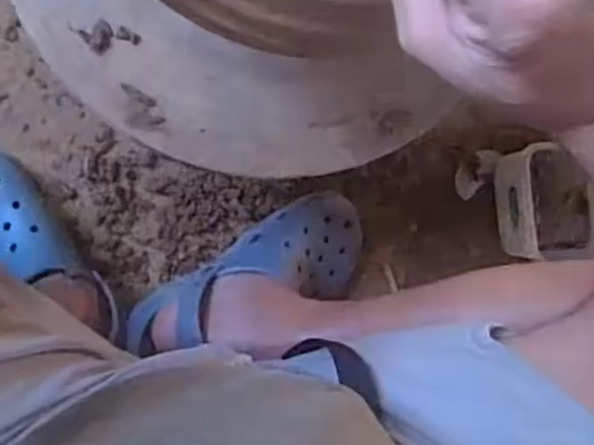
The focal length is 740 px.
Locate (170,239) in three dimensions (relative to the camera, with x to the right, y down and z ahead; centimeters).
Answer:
(-13.9, 1.7, 80.3)

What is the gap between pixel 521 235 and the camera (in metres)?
0.815

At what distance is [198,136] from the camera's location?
1.783ft

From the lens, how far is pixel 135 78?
531 millimetres

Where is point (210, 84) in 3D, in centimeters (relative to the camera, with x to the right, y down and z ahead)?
(-6.6, -10.4, 54.7)

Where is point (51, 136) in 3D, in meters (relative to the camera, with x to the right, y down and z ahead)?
(-0.263, -0.093, 0.778)

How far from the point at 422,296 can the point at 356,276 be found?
195 mm

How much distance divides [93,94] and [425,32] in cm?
33.4

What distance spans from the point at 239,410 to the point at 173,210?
44.0 cm

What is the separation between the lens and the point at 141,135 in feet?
1.748

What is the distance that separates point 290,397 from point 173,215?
40.6 centimetres

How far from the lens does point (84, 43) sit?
1.702 ft

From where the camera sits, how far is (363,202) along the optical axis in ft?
2.760

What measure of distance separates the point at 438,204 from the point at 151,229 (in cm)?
32.6

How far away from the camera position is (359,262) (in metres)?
0.839

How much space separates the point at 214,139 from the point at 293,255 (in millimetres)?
244

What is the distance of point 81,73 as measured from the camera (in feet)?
1.727

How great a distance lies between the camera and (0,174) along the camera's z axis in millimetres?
725
